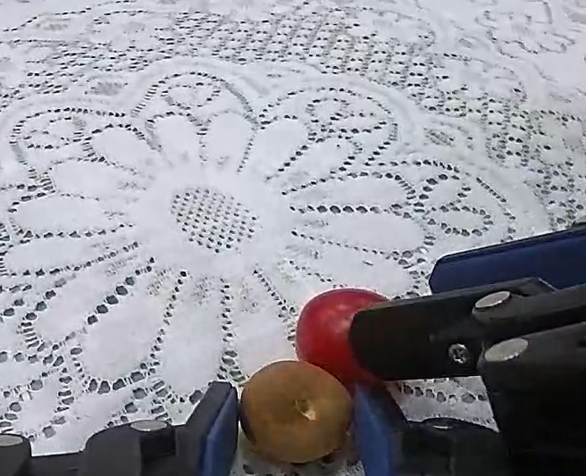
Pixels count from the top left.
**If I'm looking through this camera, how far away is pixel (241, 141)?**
Around 28.1 cm.

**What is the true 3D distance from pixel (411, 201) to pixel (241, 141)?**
Around 7.7 cm.

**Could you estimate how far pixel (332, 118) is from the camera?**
Around 30.1 cm.

